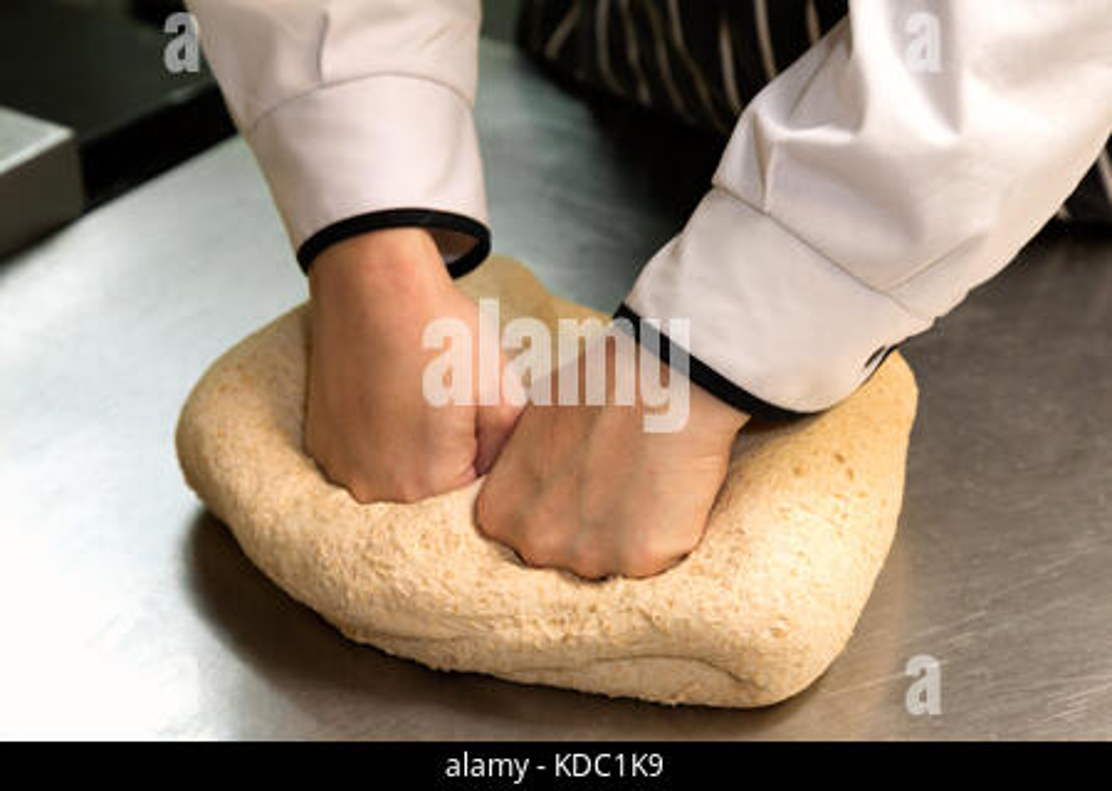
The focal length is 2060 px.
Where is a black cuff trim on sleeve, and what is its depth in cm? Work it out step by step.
Position in the image: (401, 221)
Opposite edges: (302, 243), (488, 233)
Size in pixels = √((488 − 302)² + (243 − 233)²) = 186 px
Physical size ≈ 9.5 cm
Depth = focal length × physical size ÷ size in pixels = 2060 × 9.5 ÷ 186 = 105.2 cm
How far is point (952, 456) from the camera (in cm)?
115.4
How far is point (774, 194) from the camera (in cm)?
94.3
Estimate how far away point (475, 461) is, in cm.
106.1
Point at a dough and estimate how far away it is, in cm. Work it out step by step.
Position in the image: (544, 614)
Opposite edges: (189, 480), (876, 574)
Size in pixels = √((876 − 189)² + (574 − 480)²) = 693 px
Physical size ≈ 33.8 cm
Depth = focal length × physical size ÷ size in pixels = 2060 × 33.8 ÷ 693 = 100.5 cm
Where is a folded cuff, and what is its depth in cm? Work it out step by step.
Position in the image: (767, 312)
Opposite edges: (656, 255), (876, 367)
Size in pixels = √((876 − 656)² + (367 − 255)²) = 247 px
Physical size ≈ 11.5 cm
Depth = focal length × physical size ÷ size in pixels = 2060 × 11.5 ÷ 247 = 95.9 cm
